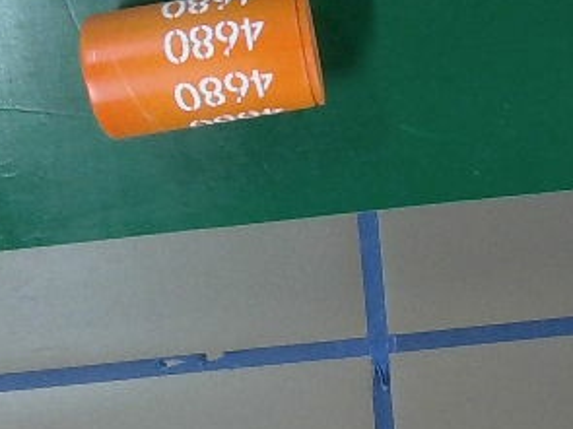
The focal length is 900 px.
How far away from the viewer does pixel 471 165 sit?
1.167 feet

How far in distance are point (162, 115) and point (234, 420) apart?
0.208 meters

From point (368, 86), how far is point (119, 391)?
22.1 cm

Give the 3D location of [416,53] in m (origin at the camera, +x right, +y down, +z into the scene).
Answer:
(0.050, -0.062, 0.346)

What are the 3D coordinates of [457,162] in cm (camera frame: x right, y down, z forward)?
(6.8, -2.1, 35.6)

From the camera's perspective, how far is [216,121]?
13.16 inches

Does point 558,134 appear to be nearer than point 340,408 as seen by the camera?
Yes

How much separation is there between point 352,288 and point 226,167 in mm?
118

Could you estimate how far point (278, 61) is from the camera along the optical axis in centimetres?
31.1

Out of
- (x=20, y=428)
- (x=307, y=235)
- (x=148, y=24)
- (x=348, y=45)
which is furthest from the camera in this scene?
(x=20, y=428)

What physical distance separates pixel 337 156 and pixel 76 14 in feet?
0.374

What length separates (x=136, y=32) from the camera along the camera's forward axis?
31.8 centimetres

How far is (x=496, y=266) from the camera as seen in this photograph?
44.4 centimetres

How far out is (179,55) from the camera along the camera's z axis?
1.033ft

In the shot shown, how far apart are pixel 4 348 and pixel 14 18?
0.188m

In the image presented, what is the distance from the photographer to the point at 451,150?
0.355m

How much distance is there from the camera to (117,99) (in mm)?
323

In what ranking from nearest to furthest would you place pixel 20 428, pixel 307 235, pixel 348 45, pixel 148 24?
pixel 148 24 → pixel 348 45 → pixel 307 235 → pixel 20 428

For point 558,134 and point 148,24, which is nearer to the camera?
point 148,24

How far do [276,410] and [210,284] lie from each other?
0.254 feet

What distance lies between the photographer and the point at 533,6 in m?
0.339

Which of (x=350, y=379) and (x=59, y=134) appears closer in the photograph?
(x=59, y=134)

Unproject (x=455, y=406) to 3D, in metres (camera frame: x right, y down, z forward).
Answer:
(0.088, 0.100, 0.468)
